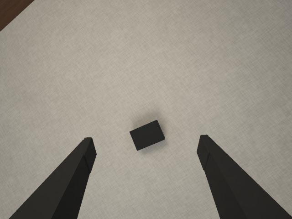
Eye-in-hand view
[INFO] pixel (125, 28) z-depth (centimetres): 39.8
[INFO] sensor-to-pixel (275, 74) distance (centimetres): 33.5
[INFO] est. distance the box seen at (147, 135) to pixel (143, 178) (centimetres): 11.3
